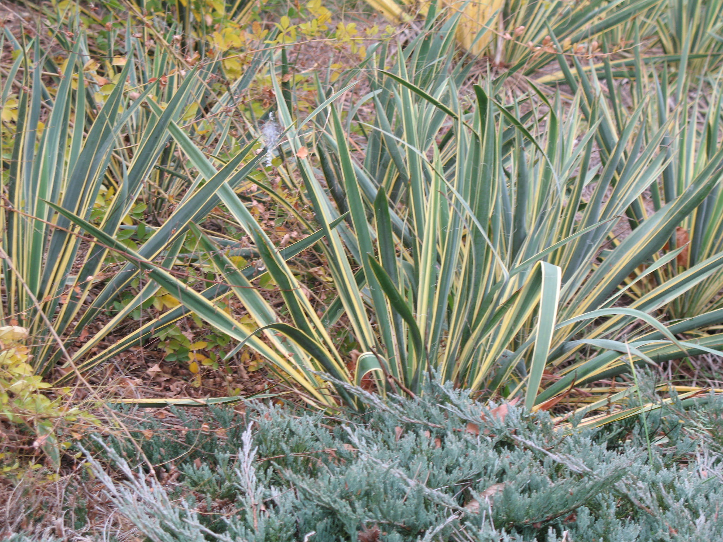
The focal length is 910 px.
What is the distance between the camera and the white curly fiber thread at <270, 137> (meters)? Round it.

1.46

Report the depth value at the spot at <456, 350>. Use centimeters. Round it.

126

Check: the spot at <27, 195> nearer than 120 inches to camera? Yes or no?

yes

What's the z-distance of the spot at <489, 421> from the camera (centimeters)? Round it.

114

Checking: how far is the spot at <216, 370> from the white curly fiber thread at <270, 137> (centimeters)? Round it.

38

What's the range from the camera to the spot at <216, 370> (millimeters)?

1440

